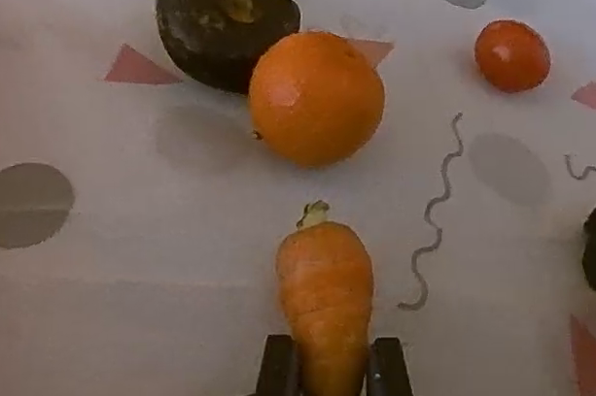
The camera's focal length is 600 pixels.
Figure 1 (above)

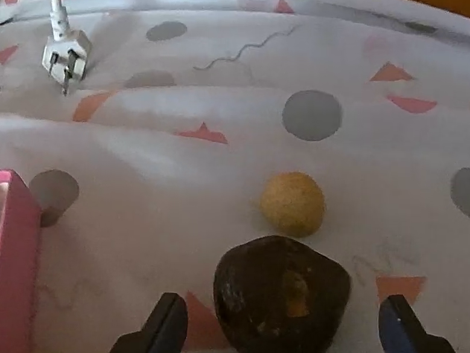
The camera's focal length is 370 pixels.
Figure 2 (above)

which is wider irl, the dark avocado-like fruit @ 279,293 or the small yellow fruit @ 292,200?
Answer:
The dark avocado-like fruit.
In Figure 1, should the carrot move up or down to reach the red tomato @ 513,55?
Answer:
Up.
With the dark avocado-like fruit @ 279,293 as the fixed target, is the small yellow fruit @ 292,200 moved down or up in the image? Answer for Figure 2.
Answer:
Down.
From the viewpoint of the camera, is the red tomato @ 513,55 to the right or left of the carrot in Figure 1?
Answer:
Right.
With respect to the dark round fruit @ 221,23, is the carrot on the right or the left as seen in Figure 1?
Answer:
Right.
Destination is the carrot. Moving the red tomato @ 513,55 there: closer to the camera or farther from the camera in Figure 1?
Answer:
Closer.
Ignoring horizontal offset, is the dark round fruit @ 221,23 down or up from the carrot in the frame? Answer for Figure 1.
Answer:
Up.
